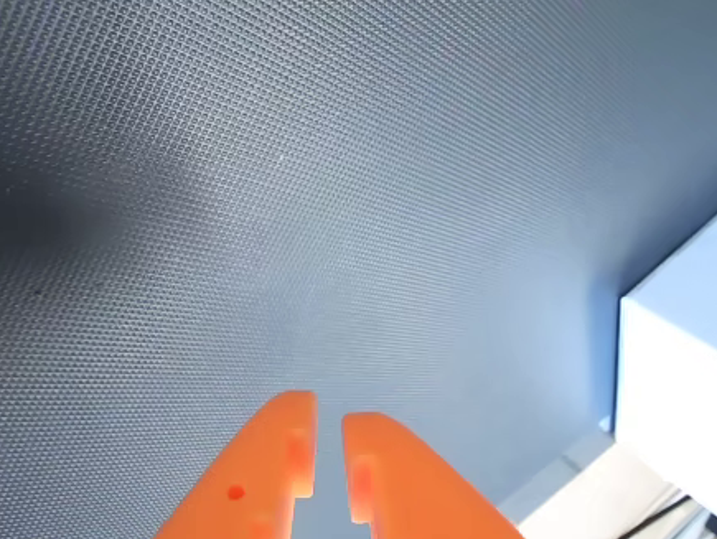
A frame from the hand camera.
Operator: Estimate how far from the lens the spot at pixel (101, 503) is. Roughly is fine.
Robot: 16 cm
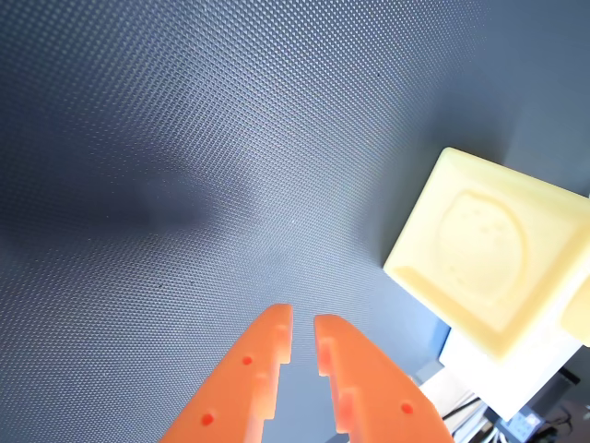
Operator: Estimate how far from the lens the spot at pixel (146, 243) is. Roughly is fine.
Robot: 13 cm
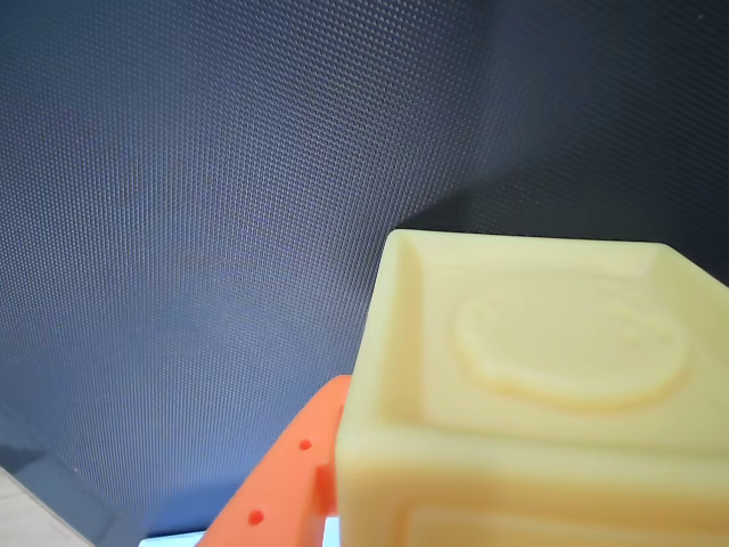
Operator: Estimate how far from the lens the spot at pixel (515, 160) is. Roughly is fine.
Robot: 13 cm
